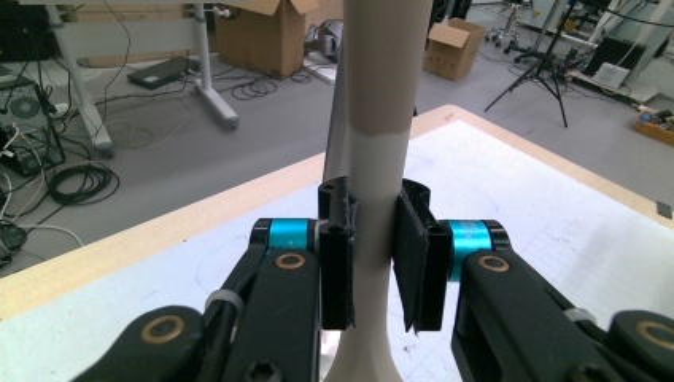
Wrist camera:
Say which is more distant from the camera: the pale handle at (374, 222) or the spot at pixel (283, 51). Farther: the spot at pixel (283, 51)
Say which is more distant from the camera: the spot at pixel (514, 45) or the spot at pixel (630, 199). Farther: the spot at pixel (514, 45)
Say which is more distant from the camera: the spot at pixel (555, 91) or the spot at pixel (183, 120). Farther: the spot at pixel (555, 91)
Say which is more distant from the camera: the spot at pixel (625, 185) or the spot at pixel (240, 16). Farther: the spot at pixel (240, 16)
